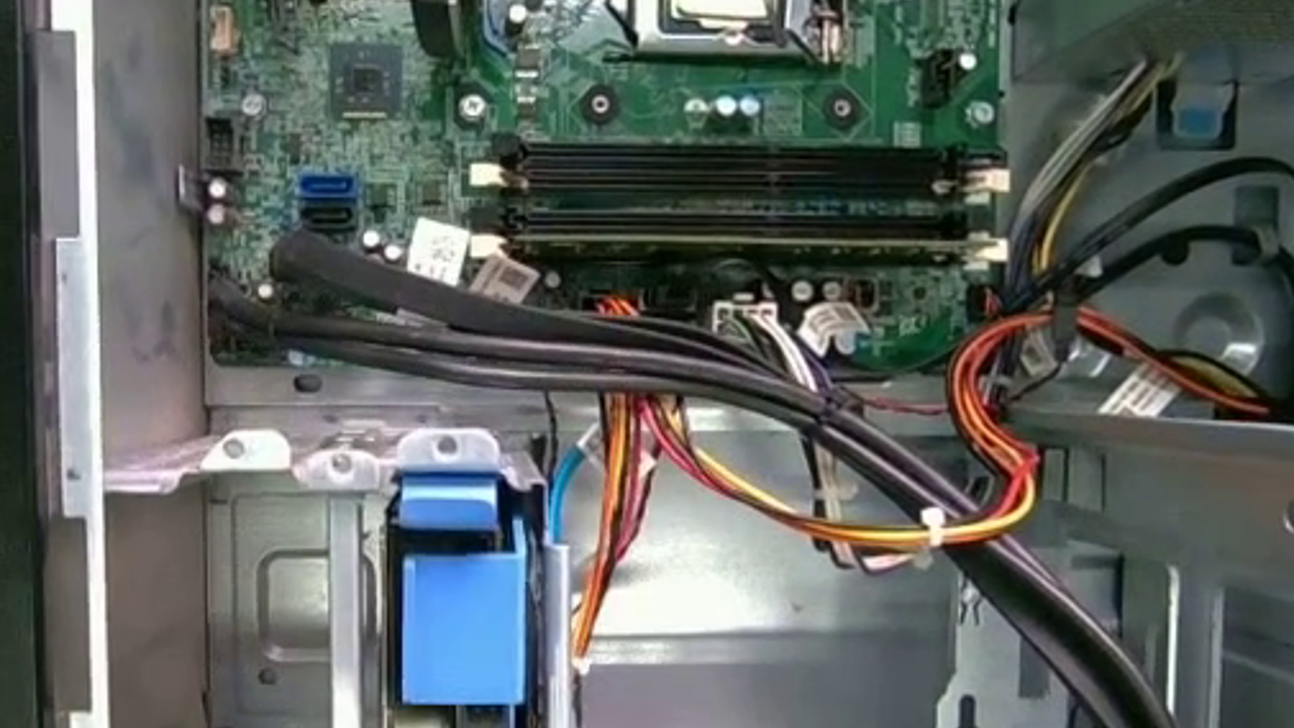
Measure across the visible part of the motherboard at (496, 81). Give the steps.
True size ≈ 24.4 cm
Edge pixels: (207, 79), (999, 86)
Apparent size = √((999 − 207)² + (86 − 79)²) = 792 px
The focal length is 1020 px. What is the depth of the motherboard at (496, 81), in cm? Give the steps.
Distance from the camera = focal length × true size / apparent size = 1020 × 24.4 / 792 = 31.4 cm
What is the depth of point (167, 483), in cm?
17.3
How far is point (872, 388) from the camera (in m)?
0.323
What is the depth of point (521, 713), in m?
0.184
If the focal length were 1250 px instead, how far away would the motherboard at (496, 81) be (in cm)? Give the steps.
Distance from the camera = focal length × true size / apparent size = 1250 × 24.4 / 792 = 38.5 cm
